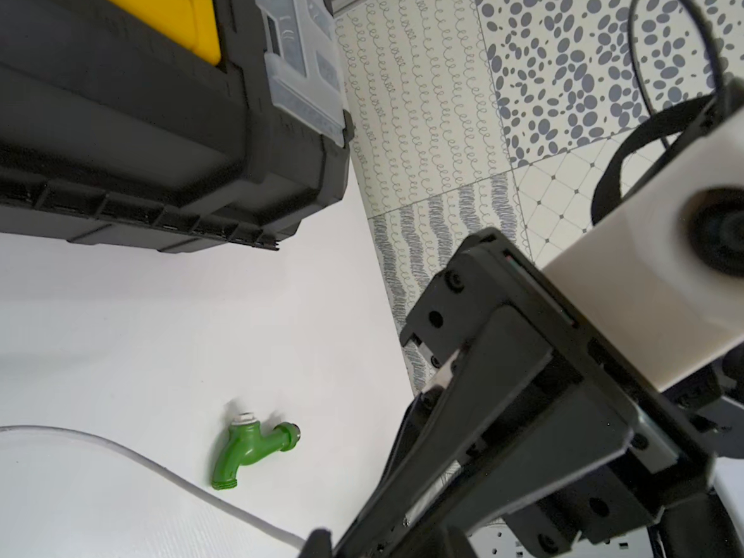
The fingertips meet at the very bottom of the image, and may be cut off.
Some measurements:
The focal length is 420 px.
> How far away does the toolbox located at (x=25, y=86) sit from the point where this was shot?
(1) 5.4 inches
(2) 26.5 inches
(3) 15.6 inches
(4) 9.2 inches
(1) 5.4 inches
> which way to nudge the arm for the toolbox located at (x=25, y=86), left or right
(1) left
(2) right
(1) left
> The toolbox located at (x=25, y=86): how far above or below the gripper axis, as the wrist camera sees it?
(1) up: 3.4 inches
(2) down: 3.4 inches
(1) up: 3.4 inches
